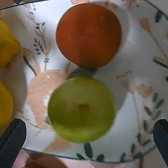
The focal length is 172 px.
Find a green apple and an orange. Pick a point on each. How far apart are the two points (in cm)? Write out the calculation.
Green apple: pixel (81, 108), depth ≈ 11.2 cm
Orange: pixel (88, 34), depth ≈ 12.1 cm
Gap across the image ≈ 5.1 cm
Depth gap = 12.1 − 11.2 = 0.9 cm
Straight-line distance = √(gap across the image² + depth gap²) = √(5.1² + 0.9²) = 5.2 cm
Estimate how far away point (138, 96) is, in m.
0.156
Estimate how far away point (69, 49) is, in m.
0.131
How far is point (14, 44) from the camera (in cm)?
17.3
